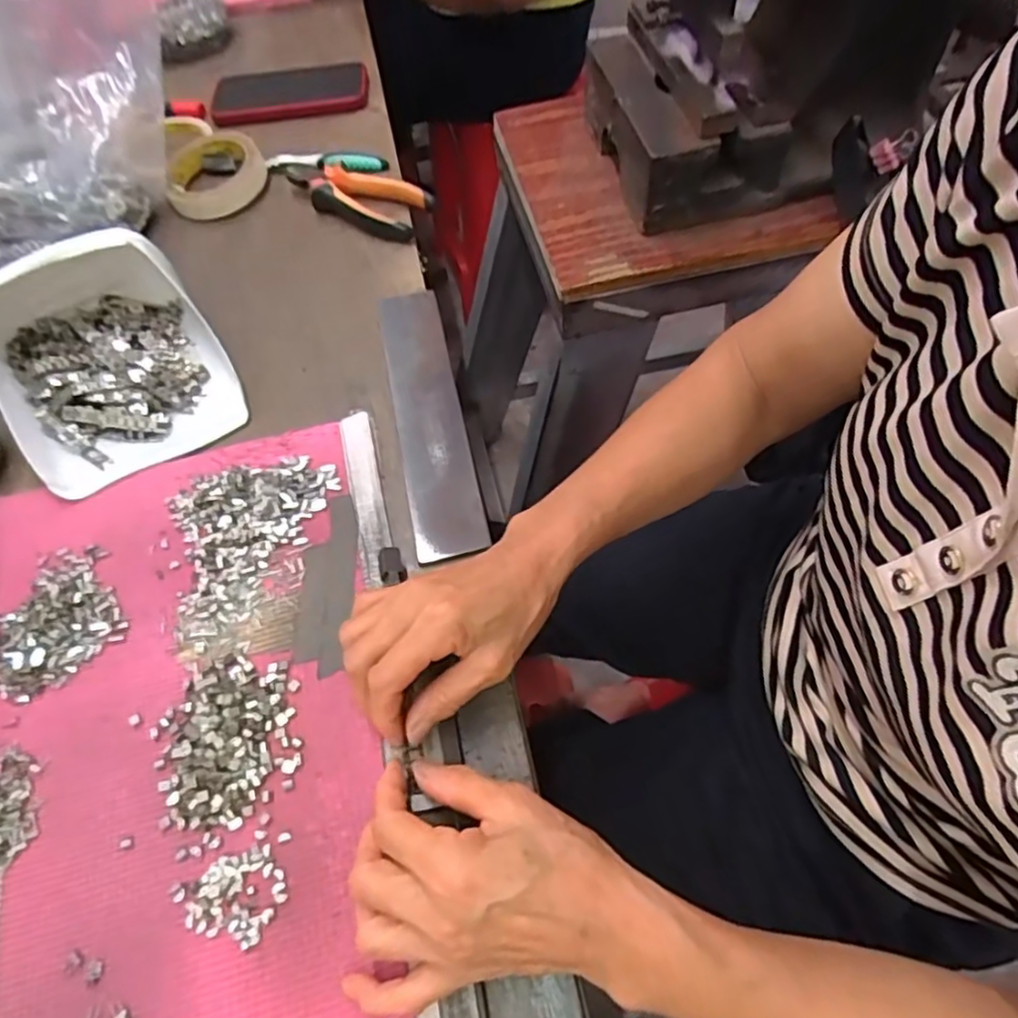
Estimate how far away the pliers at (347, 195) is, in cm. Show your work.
Edge pixels: (275, 160), (427, 210)
Actual size parallel to the image plane ≈ 15.0 cm
Size in pixels = √((427 - 275)² + (210 - 160)²) = 160 px
Focal length ≈ 660 px
Distance = focal length · actual size / size in pixels = 660 · 15.0 / 160 = 61.9 cm
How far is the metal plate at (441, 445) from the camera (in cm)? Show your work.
Edge pixels: (412, 292), (457, 558)
Actual size parallel to the image plane ≈ 20.1 cm
Size in pixels = √((457 - 412)² + (558 - 292)²) = 270 px
Distance = focal length · actual size / size in pixels = 660 · 20.1 / 270 = 49.1 cm
